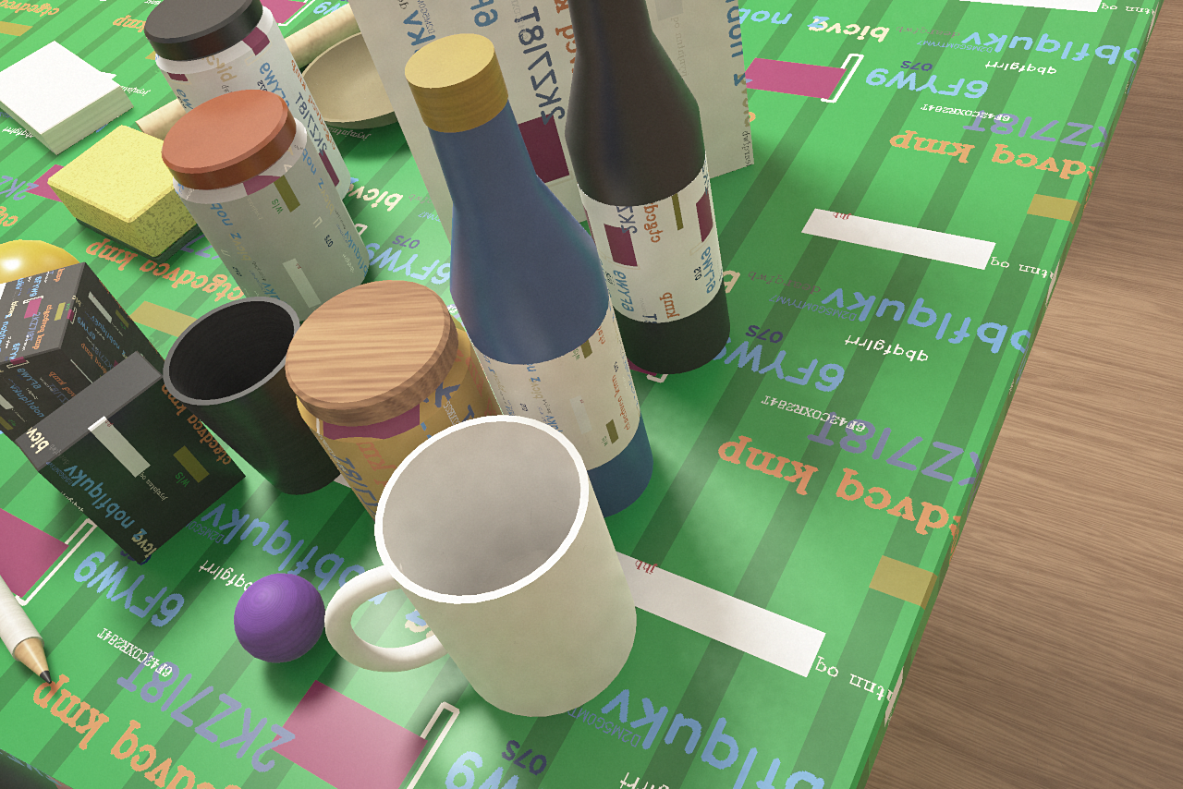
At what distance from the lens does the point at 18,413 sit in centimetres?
52.0

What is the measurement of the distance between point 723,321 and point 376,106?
366 millimetres

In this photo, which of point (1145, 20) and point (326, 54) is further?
point (326, 54)

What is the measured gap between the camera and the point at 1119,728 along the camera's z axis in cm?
124.7

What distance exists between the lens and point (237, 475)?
0.53 m

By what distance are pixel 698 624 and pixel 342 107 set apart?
1.657ft

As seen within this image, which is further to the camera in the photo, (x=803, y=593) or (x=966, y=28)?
(x=966, y=28)

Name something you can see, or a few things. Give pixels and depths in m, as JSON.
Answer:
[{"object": "cup", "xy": [259, 411], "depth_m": 0.460}]

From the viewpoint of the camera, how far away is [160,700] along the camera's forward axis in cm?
46.1

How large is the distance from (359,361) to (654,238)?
5.61 inches

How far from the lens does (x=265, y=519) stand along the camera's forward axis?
20.32 inches

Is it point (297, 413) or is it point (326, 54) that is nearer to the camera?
point (297, 413)

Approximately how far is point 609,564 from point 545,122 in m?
0.28

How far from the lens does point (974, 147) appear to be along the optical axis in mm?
585

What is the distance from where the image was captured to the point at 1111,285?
5.540 feet

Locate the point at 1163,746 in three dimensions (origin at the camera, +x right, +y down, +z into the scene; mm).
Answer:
(704, 434, 1224)

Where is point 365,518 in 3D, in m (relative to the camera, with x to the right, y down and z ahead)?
(-0.114, 0.063, 0.503)

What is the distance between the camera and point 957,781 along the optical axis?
4.092 ft
